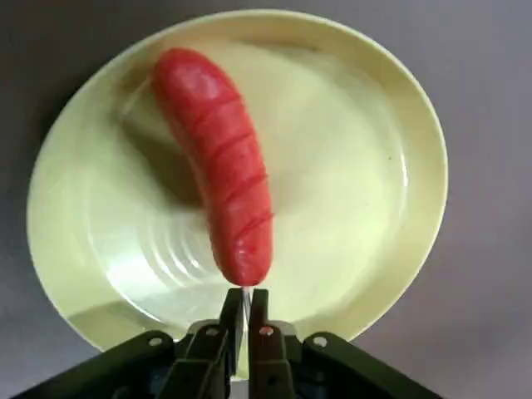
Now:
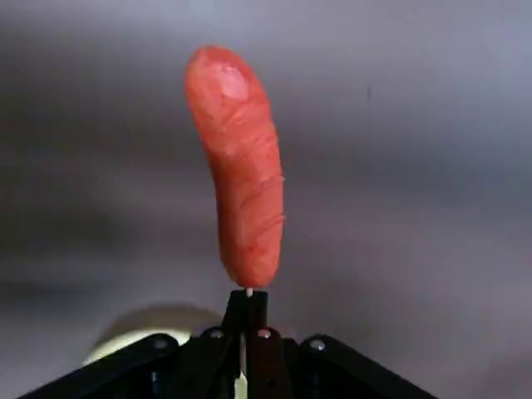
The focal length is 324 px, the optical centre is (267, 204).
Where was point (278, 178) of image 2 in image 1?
moved
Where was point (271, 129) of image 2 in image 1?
moved
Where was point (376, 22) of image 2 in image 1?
out of view
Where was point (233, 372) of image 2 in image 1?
on the gripper
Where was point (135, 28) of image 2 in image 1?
out of view
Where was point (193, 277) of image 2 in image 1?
out of view
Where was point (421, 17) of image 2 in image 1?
out of view
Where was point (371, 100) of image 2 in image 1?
out of view
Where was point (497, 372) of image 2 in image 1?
out of view
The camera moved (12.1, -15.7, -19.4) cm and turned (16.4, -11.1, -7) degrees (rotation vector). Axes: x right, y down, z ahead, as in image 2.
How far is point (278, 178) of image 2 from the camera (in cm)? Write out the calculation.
Match in image 1: it moved, so can't triangulate
Depth by eye ≈ 11.7 cm
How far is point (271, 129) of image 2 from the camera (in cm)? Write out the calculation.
Match in image 1: it moved, so can't triangulate
Depth by eye ≈ 11.3 cm
